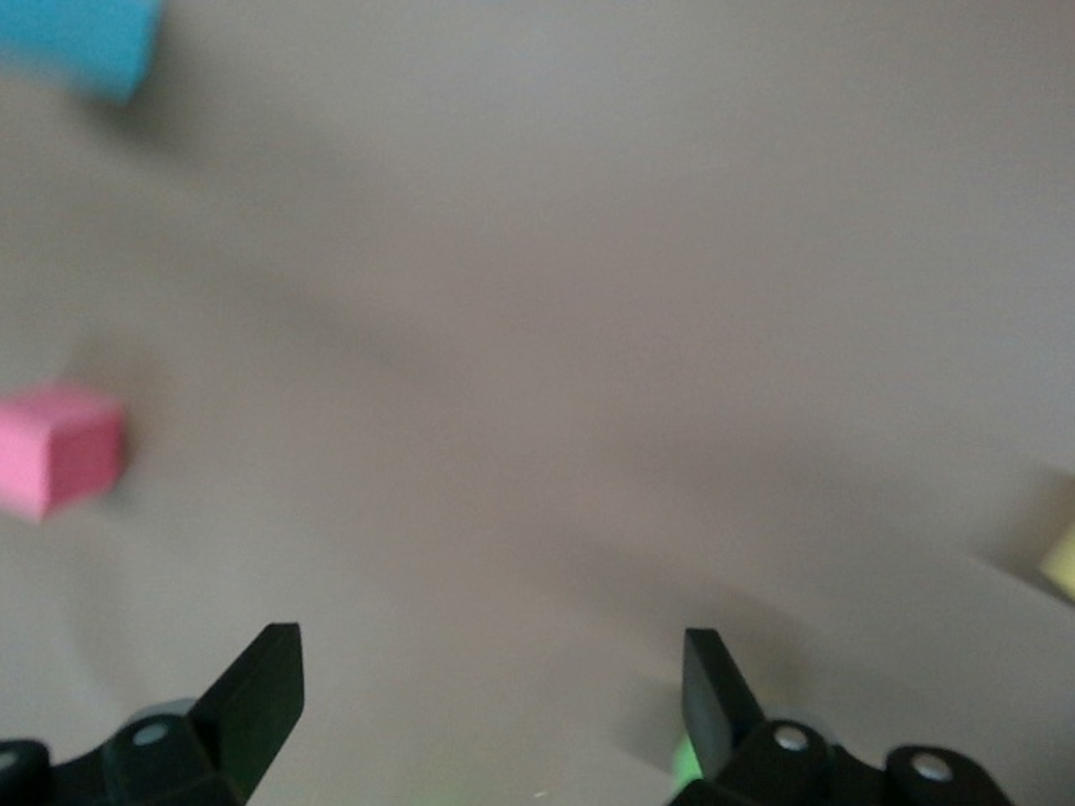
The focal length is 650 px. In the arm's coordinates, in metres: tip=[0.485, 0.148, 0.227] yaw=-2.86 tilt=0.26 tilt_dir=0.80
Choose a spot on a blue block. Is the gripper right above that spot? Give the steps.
Blue block: pixel (88, 42)
Going straight down, the gripper lands at: (607, 412)
Offset right in the picture ≈ -0.288 m
Offset up in the picture ≈ 0.210 m
Picture right, in the arm's axes = (cos(yaw), sin(yaw)) = (cos(-2.86), sin(-2.86)) = (-0.961, -0.278)
Picture up, in the arm's axes = (-sin(yaw), cos(yaw)) = (0.278, -0.961)
Move = offset right × picture right + offset up × picture up = -0.288 × (-0.961, -0.278) + 0.210 × (0.278, -0.961) = (0.335, -0.122) m
Target = tip + move = (0.485, 0.148) + (0.335, -0.122) = (0.820, 0.026) m
Length of the move = √(0.335² + (-0.122)²) = 0.357 m
Lined up (within 0.02 m)? 0.357 ≥ 0.02, so no
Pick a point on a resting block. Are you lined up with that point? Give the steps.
Resting block: pixel (61, 429)
Going straight down, the gripper lands at: (607, 412)
Offset right in the picture ≈ -0.344 m
Offset up in the picture ≈ -0.013 m
Picture right, in the arm's axes = (cos(yaw), sin(yaw)) = (cos(-2.86), sin(-2.86)) = (-0.961, -0.278)
Picture up, in the arm's axes = (-sin(yaw), cos(yaw)) = (0.278, -0.961)
Move = offset right × picture right + offset up × picture up = -0.344 × (-0.961, -0.278) + (-0.013) × (0.278, -0.961) = (0.327, 0.108) m
Target = tip + move = (0.485, 0.148) + (0.327, 0.108) = (0.812, 0.256) m
Length of the move = √(0.327² + 0.108²) = 0.344 m
Lined up (within 0.02 m)? 0.344 ≥ 0.02, so no
